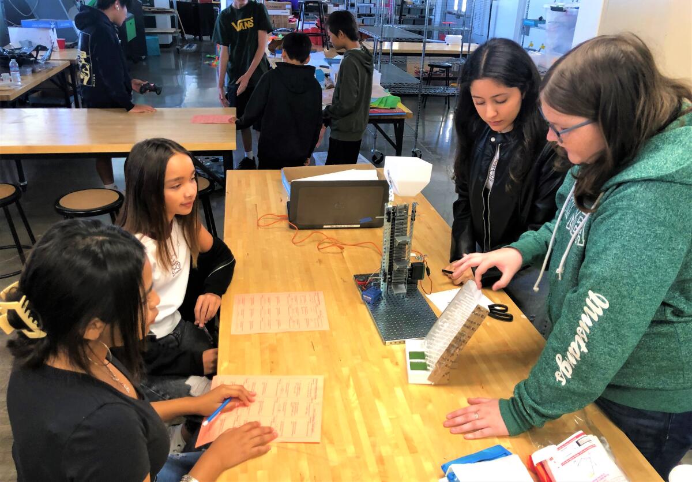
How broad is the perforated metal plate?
~0.19 m
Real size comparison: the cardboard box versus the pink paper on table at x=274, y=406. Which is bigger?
the cardboard box
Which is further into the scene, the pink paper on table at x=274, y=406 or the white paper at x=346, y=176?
the white paper
